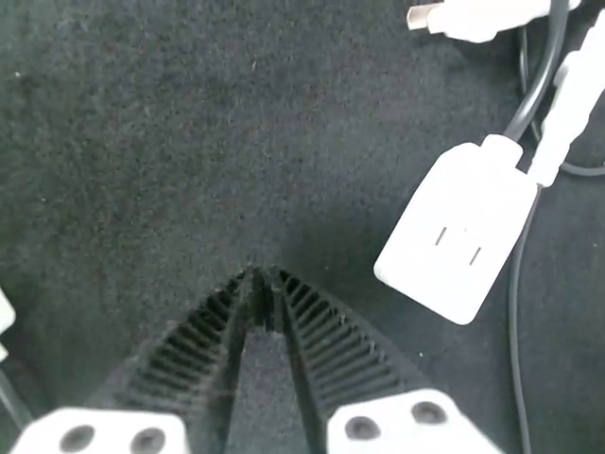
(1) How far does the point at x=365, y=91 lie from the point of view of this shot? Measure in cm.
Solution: Maybe 14.3 centimeters.
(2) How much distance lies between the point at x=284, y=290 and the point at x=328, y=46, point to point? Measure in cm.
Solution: ~8.1 centimeters
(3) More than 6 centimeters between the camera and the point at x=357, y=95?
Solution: Yep.
